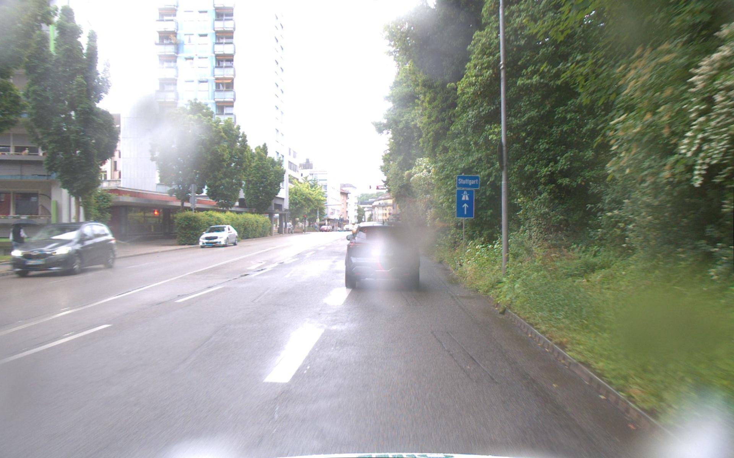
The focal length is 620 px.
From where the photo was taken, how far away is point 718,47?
775 centimetres

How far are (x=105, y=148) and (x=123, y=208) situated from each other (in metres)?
17.0

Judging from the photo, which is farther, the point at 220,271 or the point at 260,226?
the point at 260,226

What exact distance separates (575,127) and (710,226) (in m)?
6.79

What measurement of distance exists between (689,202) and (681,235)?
497 millimetres

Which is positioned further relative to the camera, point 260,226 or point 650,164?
point 260,226

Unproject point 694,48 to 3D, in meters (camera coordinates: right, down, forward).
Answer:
(3.97, -2.09, 7.63)

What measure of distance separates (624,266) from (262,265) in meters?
14.4

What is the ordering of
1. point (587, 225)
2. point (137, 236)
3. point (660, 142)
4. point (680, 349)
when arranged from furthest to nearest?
point (137, 236) > point (587, 225) > point (660, 142) > point (680, 349)

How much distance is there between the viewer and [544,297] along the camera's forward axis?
8626 mm

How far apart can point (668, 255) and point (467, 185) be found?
11.2 meters

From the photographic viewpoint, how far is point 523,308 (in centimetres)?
1024

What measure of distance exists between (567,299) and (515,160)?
596cm

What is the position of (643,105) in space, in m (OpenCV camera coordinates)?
(3.32, -1.41, 7.56)

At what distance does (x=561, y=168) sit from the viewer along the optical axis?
13.2m

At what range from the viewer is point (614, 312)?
23.8ft

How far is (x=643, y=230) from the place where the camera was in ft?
29.8

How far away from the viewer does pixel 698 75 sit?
6.30m

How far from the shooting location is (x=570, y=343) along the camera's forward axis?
7513 millimetres

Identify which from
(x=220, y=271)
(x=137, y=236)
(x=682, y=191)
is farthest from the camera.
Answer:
(x=137, y=236)

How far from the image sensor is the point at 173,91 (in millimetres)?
76319

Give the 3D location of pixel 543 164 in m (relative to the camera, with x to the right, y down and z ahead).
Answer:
(3.66, -1.25, 13.24)
